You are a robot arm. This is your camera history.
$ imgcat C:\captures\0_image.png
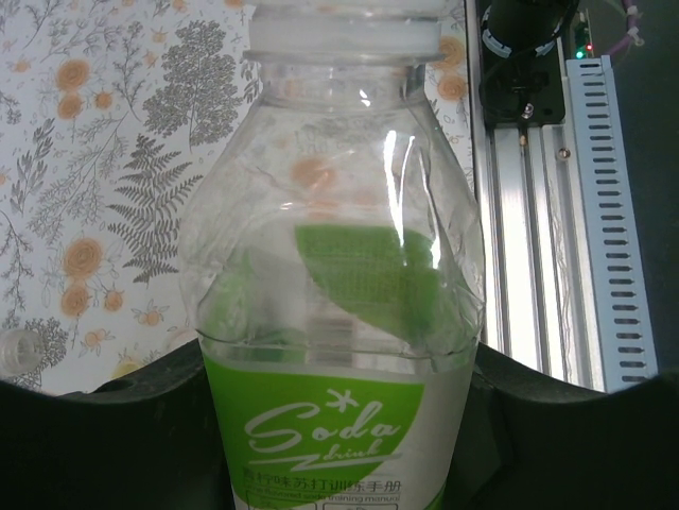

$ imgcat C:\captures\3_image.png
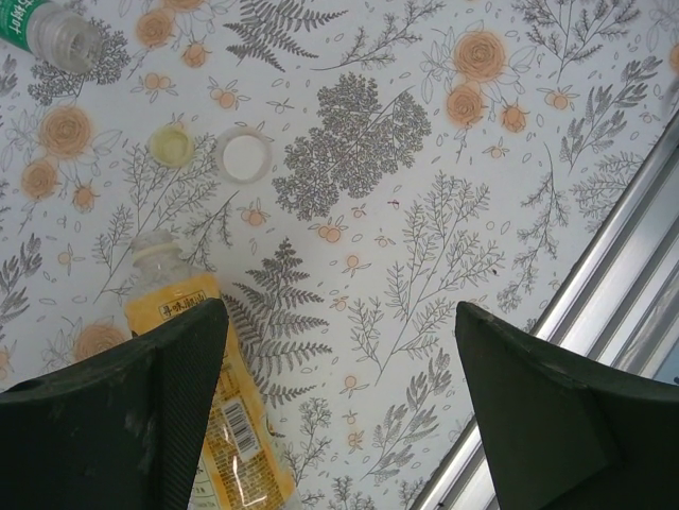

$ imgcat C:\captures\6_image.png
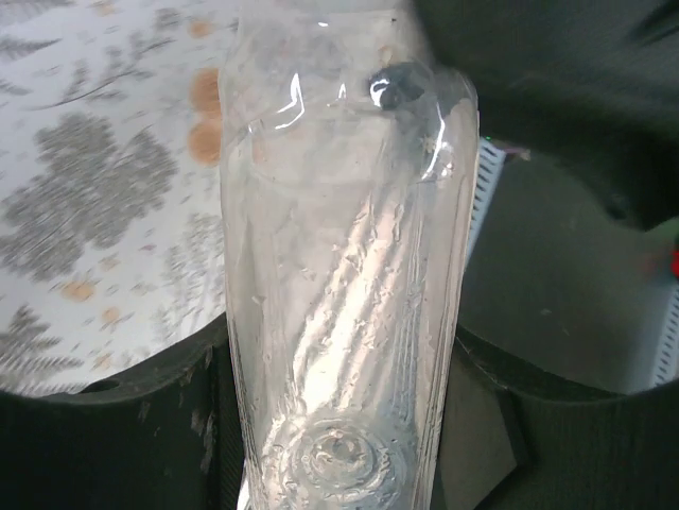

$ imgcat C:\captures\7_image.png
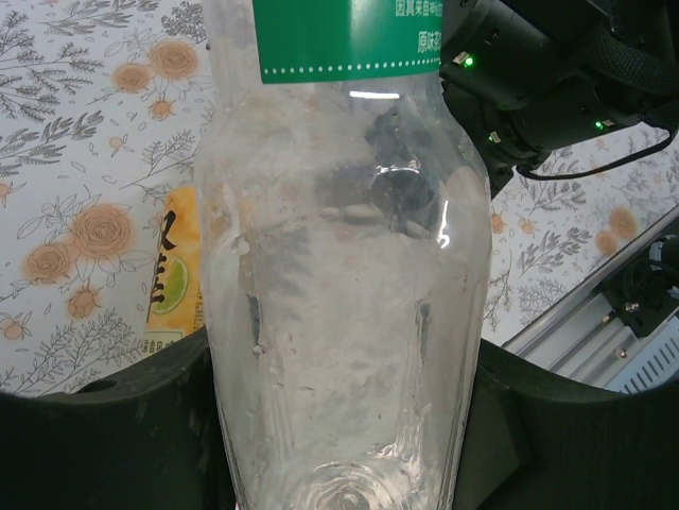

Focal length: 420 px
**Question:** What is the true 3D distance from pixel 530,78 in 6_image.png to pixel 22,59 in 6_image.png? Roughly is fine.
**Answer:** I get 0.34 meters.

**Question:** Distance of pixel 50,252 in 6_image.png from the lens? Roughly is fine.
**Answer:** Estimated at 0.28 meters.

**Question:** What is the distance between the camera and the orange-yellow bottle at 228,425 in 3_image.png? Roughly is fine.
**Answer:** That's 0.25 meters.

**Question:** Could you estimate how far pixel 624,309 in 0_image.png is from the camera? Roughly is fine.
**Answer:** 0.34 meters, roughly.

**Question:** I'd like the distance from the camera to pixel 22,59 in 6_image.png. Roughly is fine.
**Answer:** Depth: 0.28 meters.

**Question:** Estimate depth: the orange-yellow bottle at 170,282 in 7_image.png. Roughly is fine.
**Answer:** Around 0.27 meters.

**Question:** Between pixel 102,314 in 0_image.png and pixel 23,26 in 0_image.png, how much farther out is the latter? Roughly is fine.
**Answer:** Something like 0.10 meters.

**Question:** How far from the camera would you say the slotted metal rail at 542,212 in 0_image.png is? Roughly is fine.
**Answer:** Somewhere near 0.36 meters.

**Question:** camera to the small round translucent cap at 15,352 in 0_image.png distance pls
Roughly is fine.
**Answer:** 0.35 meters or so.

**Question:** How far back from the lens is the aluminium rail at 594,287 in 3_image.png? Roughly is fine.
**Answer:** Somewhere near 0.31 meters.

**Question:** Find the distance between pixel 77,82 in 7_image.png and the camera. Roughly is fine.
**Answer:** Close to 0.35 meters.

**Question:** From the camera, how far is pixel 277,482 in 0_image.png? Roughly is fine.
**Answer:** The camera is 0.08 meters from pixel 277,482 in 0_image.png.

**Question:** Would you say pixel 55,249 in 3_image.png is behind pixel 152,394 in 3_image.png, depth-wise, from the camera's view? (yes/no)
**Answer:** yes

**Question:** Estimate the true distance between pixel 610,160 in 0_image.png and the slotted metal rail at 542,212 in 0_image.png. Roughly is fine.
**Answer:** Roughly 0.08 meters.

